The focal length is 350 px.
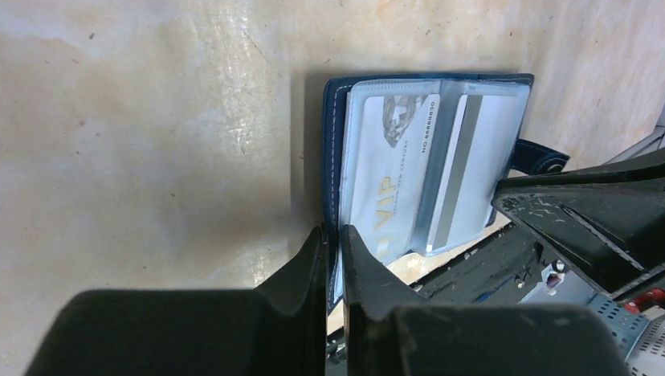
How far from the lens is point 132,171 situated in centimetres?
10.2

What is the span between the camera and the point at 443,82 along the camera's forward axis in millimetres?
160

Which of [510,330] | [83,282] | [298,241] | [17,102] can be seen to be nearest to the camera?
[510,330]

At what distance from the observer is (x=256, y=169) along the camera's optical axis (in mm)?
127

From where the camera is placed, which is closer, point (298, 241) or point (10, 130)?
point (10, 130)

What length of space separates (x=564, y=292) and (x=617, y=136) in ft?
0.74

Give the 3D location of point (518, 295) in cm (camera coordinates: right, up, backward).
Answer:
(19.5, -11.2, -35.9)

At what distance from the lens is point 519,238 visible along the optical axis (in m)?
0.32

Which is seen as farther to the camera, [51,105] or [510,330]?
[51,105]

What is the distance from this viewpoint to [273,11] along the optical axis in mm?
110

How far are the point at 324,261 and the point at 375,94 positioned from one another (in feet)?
0.23

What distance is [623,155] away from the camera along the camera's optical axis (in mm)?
451

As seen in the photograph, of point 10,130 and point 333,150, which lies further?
point 333,150

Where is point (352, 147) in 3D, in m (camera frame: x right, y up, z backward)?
(0.008, 0.016, -0.136)

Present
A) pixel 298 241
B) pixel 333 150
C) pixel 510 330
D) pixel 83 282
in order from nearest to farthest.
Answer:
pixel 510 330
pixel 83 282
pixel 333 150
pixel 298 241

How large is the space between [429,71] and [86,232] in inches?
5.87

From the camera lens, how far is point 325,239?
0.400 ft

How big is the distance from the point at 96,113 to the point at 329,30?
0.08 m

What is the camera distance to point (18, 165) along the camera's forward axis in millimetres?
86

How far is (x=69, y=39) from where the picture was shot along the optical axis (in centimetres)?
8.3

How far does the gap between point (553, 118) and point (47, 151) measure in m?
0.31

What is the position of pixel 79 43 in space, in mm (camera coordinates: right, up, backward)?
(-62, 35, -84)

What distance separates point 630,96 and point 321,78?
41.9 cm
